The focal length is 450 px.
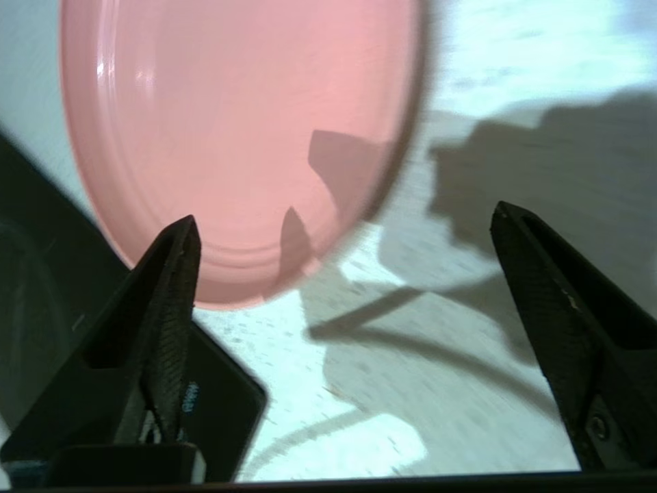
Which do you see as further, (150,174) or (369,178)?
(150,174)

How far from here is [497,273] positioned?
143 mm

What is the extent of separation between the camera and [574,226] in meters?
0.129

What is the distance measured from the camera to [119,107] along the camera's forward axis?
0.230m

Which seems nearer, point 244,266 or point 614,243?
point 614,243

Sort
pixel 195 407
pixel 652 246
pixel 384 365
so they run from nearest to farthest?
pixel 652 246 < pixel 384 365 < pixel 195 407

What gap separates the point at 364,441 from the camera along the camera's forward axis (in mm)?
186

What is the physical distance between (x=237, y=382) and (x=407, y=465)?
0.093m

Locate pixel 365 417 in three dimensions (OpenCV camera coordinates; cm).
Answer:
(1.5, 7.1, 18.4)

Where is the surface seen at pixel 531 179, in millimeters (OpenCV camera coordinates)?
(60, -20, 134)

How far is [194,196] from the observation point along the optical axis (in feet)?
0.709

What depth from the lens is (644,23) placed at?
4.50 inches

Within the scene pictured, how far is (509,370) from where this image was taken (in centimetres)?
14.6

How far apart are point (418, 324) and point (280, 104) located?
0.100 metres

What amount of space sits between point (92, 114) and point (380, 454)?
21.9 cm

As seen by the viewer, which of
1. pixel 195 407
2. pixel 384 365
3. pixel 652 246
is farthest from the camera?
pixel 195 407

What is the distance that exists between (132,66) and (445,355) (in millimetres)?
201

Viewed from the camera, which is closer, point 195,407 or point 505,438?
point 505,438

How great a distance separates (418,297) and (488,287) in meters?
0.026

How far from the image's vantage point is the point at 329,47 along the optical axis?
159 mm

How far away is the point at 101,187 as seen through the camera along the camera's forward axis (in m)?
0.241

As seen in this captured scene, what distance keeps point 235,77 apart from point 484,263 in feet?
0.410

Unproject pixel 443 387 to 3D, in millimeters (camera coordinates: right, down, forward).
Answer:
(41, 51, 161)
